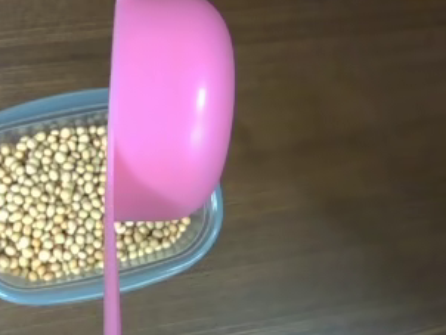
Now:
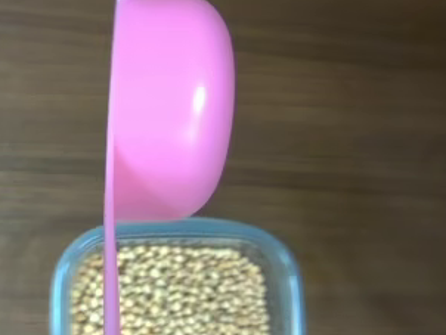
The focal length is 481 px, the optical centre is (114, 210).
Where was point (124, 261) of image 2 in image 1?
[27, 153]
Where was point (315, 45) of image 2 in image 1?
out of view
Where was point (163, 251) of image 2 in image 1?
[65, 134]
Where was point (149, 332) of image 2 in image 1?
[64, 220]
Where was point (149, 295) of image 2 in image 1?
[57, 182]
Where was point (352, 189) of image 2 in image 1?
[257, 40]
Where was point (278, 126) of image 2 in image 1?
out of view
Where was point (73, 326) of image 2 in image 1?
out of view
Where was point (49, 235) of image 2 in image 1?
out of view
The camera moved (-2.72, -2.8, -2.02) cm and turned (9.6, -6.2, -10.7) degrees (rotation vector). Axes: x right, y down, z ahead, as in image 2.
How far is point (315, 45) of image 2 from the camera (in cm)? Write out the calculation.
Same point in image 1: out of view, so can't triangulate
Estimated depth ≈ 42.8 cm
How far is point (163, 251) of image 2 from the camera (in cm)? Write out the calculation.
Same point in image 1: (65, 134)
Lens distortion: small
Corrected for the turn = (65, 134) rotated by (-9.6, 6.2, 10.7) degrees = (125, 212)
Parallax in y = 212 − 251 = -39 px
Pixels from centre = 212 − 210 = 2 px
Depth = (focal length × move down − pixels from centre × move ahead) ÷ parallax = (481 × (-2.8) − 2 × (-2.02)) ÷ (-39) = (-1346.8 − (-4.04)) ÷ (-39) = -1342.76 ÷ (-39) = 34.4 cm
